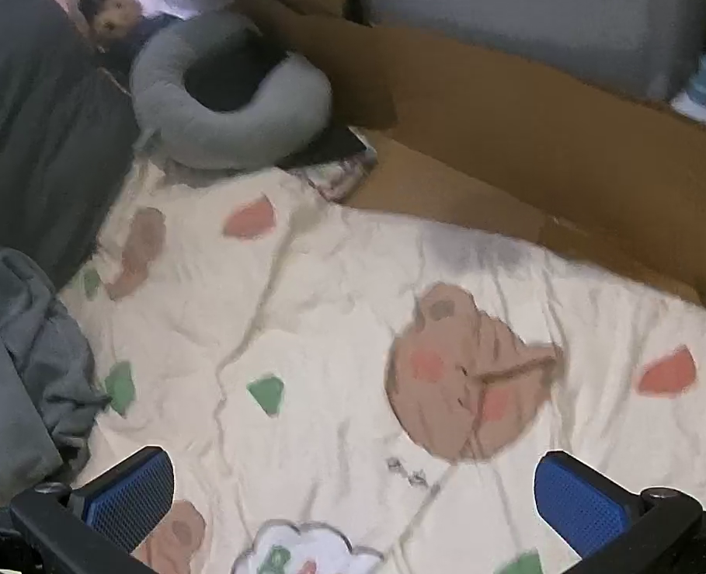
Would the point at <464, 83> be farther from the viewpoint than the point at <593, 78>?
A) No B) Yes

B) Yes

How far does the point at <4, 289> lie from the point of view of this shot?
A) 27.6 inches B) 12.6 inches

A) 27.6 inches

Q: distance between the point at <287, 246> and the point at <387, 265>?
A) 5.3 inches B) 10.0 inches C) 2.8 inches

A) 5.3 inches

what is distance of the point at <22, 297> to the camera
A) 14.1 inches B) 28.1 inches C) 7.1 inches D) 3.6 inches

B) 28.1 inches

Checking: how far is the point at <396, 19> from my camera right now?
A) 17.4 inches B) 6.0 inches C) 10.2 inches D) 29.6 inches

D) 29.6 inches

